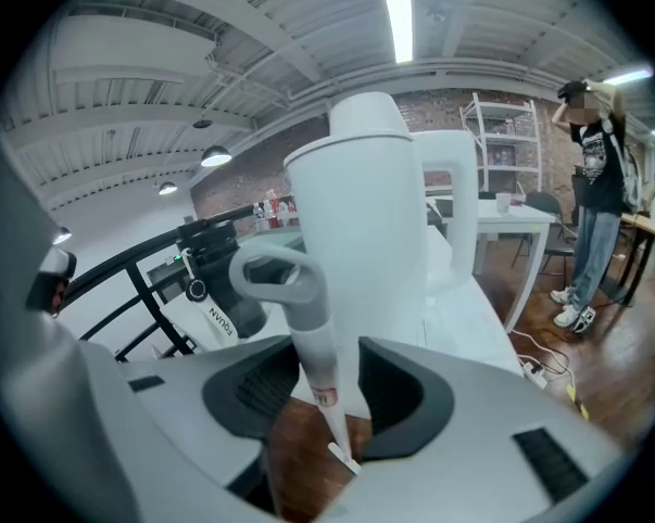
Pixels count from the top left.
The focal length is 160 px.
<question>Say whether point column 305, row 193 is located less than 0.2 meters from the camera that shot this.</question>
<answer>yes</answer>
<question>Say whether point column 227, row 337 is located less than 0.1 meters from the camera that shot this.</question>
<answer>no</answer>
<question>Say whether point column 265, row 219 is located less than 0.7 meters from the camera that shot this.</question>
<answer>no</answer>
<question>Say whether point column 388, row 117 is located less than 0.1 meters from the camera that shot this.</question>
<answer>no</answer>
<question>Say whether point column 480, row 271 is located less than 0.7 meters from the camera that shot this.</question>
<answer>no</answer>
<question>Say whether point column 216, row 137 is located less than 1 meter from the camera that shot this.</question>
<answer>no</answer>
